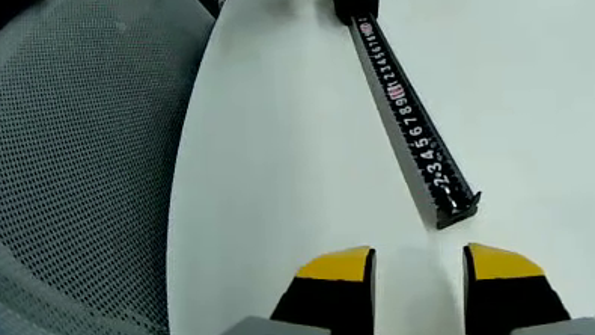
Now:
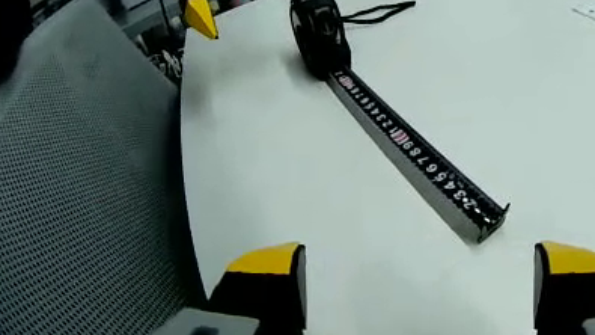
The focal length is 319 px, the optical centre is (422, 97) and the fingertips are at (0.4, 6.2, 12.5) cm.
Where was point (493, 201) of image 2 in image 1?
[466, 184]
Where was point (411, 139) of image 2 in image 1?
[407, 96]
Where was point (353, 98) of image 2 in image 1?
[366, 46]
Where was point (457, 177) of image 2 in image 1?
[438, 147]
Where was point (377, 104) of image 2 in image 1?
[386, 55]
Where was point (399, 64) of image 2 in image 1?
[429, 19]
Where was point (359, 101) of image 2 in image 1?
[370, 50]
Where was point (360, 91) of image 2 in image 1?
[375, 39]
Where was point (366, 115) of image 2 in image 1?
[372, 64]
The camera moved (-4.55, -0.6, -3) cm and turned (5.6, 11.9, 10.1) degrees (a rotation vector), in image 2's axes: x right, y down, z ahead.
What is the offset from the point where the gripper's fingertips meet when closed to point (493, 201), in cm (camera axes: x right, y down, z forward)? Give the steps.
In image 1: (466, 184)
Lens distortion: small
With the camera's turn undone = (466, 184) rotated by (-5.6, -11.9, -10.1) degrees = (418, 214)
Shift in x = 418 - 493 = -75 px
Pixels from centre = 418 - 422 = -4 px
Depth = (focal length * move right - pixels from centre * move ahead) / shift = (319 * (-4.55) - (-4) * (-3)) / (-75) = (-1451.45 - 12) / (-75) = -1463.45 / (-75) = 19.5 cm
Right of the camera ≈ 4.6 cm
Down from the camera ≈ 6.7 cm
From the fingertips = (right, down, depth) - fingertips = (4.6, 6.7, 19.5) - (0.4, 6.2, 12.5) = (4.2, 0.5, 7.0) cm
Between the fingers? no
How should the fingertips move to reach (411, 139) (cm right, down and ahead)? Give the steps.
In image 1: (407, 96)
Lens distortion: small
With the camera's turn undone = (407, 96) rotated by (-5.6, -11.9, -10.1) degrees = (342, 136)
Shift in x = 342 - 411 = -69 px
Pixels from centre = 342 - 422 = -80 px
Depth = (focal length * move right - pixels from centre * move ahead) / shift = (319 * (-4.55) - (-80) * (-3)) / (-69) = (-1451.45 - 240) / (-69) = -1691.45 / (-69) = 24.5 cm
Right of the camera = (x - centre x) * depth / focal length = (411 - 422) * 24.5 / 319 = -0.8 cm
Down from the camera = (y - centre y) * depth / focal length = (139 - 97) * 24.5 / 319 = 3.2 cm
From the fingertips = (right, down, depth) - fingertips = (-0.8, 3.2, 24.5) - (0.4, 6.2, 12.5) = (-1.2, -3.0, 12.0) cm
Between the fingers? no
